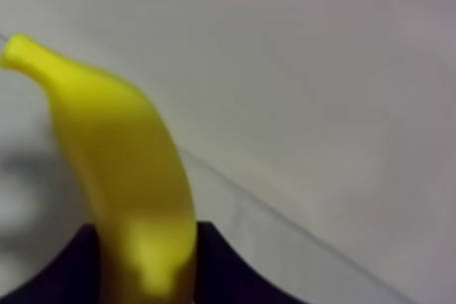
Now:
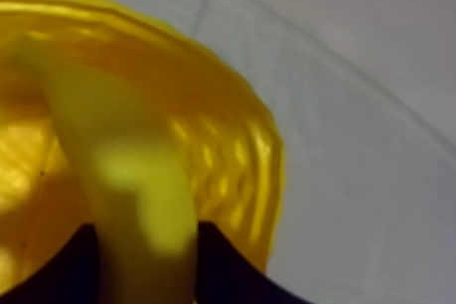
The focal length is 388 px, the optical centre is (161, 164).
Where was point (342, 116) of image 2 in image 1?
[323, 286]
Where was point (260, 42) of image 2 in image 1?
[278, 239]
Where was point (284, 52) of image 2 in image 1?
[292, 245]
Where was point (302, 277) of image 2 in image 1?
out of view
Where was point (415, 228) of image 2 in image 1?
out of view
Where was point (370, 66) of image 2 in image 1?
[348, 251]
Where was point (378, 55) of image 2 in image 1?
[355, 246]
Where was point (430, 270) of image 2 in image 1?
out of view
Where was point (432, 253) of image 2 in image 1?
out of view
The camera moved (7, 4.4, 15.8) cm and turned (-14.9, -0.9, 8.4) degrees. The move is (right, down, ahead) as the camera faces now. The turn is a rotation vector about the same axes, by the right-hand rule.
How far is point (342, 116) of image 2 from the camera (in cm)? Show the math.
Same point in image 1: (323, 286)
Lens distortion: too large to triangulate
Estimated depth: about 29.6 cm
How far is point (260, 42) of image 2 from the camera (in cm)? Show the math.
Same point in image 1: (278, 239)
Lens distortion: too large to triangulate
Estimated depth: about 27.1 cm
